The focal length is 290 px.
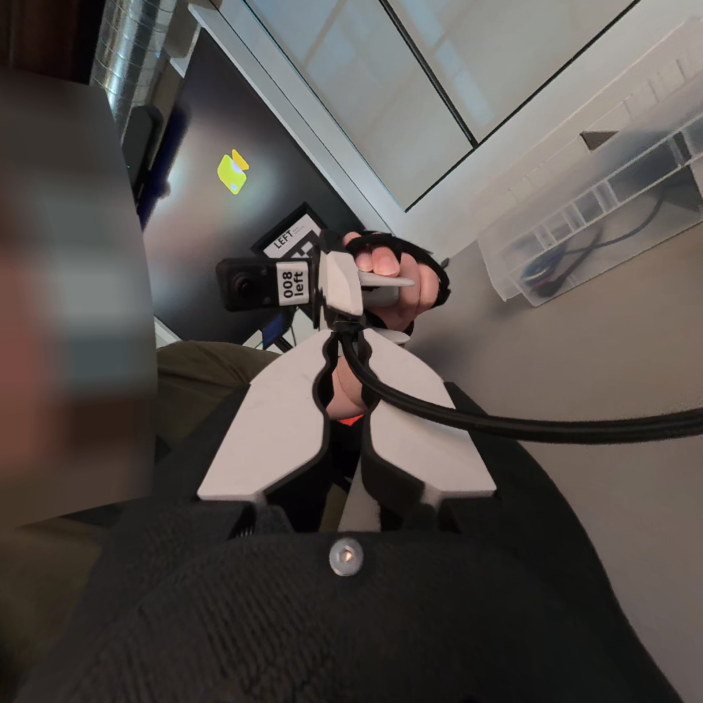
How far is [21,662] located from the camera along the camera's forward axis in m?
0.211

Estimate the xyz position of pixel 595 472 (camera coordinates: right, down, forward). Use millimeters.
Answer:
(134, 66, 162)

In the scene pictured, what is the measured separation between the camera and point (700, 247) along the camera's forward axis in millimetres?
219

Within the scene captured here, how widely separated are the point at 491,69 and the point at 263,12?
5.754 feet

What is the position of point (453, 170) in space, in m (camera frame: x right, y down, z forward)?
(0.825, -1.468, 2.387)

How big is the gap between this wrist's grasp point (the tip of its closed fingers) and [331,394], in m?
0.037

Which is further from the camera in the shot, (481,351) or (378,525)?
(481,351)

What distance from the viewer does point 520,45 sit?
194.7 centimetres

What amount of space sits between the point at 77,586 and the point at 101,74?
3157 millimetres

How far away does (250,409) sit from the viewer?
86 millimetres

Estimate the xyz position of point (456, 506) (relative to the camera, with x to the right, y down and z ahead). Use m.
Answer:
(0.022, 0.033, 0.062)

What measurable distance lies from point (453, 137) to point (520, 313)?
8.659 feet

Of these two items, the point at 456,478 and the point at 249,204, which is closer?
the point at 456,478

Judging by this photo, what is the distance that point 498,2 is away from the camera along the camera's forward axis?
6.164 feet

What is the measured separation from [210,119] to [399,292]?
5.258 feet

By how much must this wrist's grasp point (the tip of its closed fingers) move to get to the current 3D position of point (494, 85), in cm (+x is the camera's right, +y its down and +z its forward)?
(100.7, -187.2, 193.6)

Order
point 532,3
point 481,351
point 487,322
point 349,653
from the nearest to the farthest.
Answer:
point 349,653
point 481,351
point 487,322
point 532,3

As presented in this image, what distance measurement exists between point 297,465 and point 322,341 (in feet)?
0.184

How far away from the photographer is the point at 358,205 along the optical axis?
2.644 meters

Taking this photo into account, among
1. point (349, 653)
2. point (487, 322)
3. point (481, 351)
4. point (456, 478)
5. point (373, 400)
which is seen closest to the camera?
point (349, 653)

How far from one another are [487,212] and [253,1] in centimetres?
313.7

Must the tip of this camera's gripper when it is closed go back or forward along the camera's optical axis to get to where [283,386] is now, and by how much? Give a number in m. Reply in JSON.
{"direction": "back", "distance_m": 0.051}

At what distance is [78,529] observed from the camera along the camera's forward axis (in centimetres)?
27.3

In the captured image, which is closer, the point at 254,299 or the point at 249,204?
the point at 254,299

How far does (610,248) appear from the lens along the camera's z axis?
10.19 inches

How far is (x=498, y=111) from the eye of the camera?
214.9cm

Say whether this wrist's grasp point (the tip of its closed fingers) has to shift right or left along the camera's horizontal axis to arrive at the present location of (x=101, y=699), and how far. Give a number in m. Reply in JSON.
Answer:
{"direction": "left", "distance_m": 0.030}
